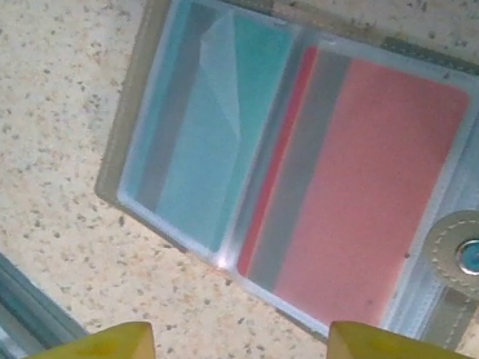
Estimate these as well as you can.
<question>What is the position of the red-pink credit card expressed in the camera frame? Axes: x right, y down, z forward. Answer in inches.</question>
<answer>1.7, -0.4, 6.2</answer>
